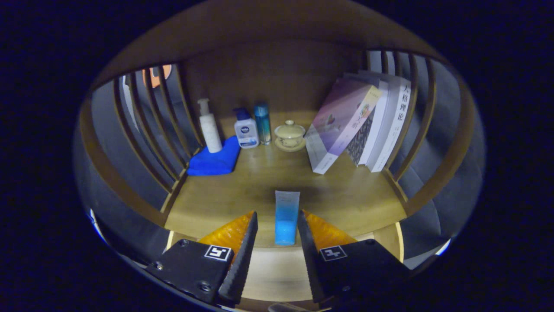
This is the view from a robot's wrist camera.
From this vantage point, how far off is pixel column 268, row 75 (mm)? 296
Which is closer: pixel column 380, row 83, pixel column 200, row 153? pixel column 380, row 83
Can you see the folded blue cloth? Yes or no? yes
How far is pixel column 306, row 232 to the slim teal bottle at column 263, row 123 (mm)? (Use "None" if it's out of view.) 332
Let me check the distance from pixel column 275, row 185 to the white pump bottle at column 209, row 127. (in mm)
(Use "None" if it's out of view.) 253
